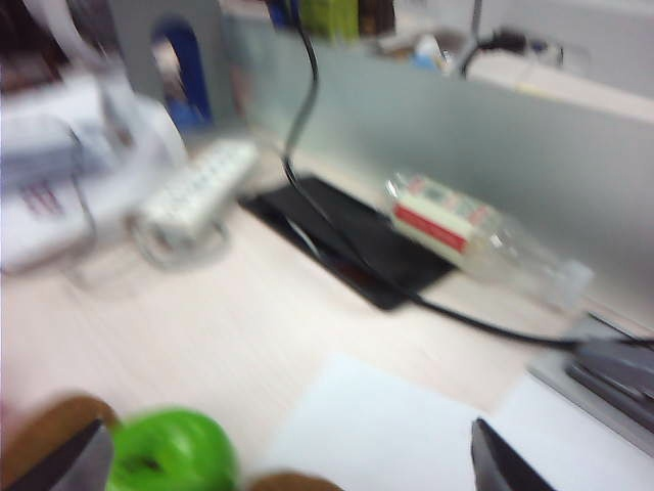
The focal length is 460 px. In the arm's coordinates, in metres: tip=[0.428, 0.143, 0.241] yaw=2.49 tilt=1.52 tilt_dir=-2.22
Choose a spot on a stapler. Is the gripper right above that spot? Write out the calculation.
Stapler: at (616, 370)
Where the gripper would land: below the picture
Offset right in the picture ≈ 0.199 m
Offset up in the picture ≈ 0.162 m
Picture right, in the arm's axes = (cos(yaw), sin(yaw)) = (cos(2.49), sin(2.49)) = (-0.795, 0.606)
Picture up, in the arm's axes = (-sin(yaw), cos(yaw)) = (-0.606, -0.795)
Move = offset right × picture right + offset up × picture up = 0.199 × (-0.795, 0.606) + 0.162 × (-0.606, -0.795) = (-0.256, -0.008) m
New position = tip + move = (0.428, 0.143) + (-0.256, -0.008) = (0.172, 0.135) m
Length of the move = √((-0.256)² + (-0.008)²) = 0.256 m
Lined up (within 0.02 m)? 0.256 ≥ 0.02, so no
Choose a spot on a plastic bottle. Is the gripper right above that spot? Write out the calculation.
Plastic bottle: at (482, 240)
Where the gripper would land: below the picture
Offset right in the picture ≈ 0.135 m
Offset up in the picture ≈ 0.289 m
Picture right, in the arm's axes = (cos(yaw), sin(yaw)) = (cos(2.49), sin(2.49)) = (-0.795, 0.606)
Picture up, in the arm's axes = (-sin(yaw), cos(yaw)) = (-0.606, -0.795)
Move = offset right × picture right + offset up × picture up = 0.135 × (-0.795, 0.606) + 0.289 × (-0.606, -0.795) = (-0.282, -0.148) m
New position = tip + move = (0.428, 0.143) + (-0.282, -0.148) = (0.146, -0.005) m
Length of the move = √((-0.282)² + (-0.148)²) = 0.318 m
Lined up (within 0.02 m)? 0.318 ≥ 0.02, so no
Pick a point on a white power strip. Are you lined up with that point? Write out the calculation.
White power strip: at (176, 219)
Where the gripper would land: below the picture
Offset right in the picture ≈ -0.159 m
Offset up in the picture ≈ 0.345 m
Picture right, in the arm's axes = (cos(yaw), sin(yaw)) = (cos(2.49), sin(2.49)) = (-0.795, 0.606)
Picture up, in the arm's axes = (-sin(yaw), cos(yaw)) = (-0.606, -0.795)
Move = offset right × picture right + offset up × picture up = -0.159 × (-0.795, 0.606) + 0.345 × (-0.606, -0.795) = (-0.083, -0.371) m
New position = tip + move = (0.428, 0.143) + (-0.083, -0.371) = (0.345, -0.228) m
Length of the move = √((-0.083)² + (-0.371)²) = 0.380 m
Lined up (within 0.02 m)? 0.380 ≥ 0.02, so no
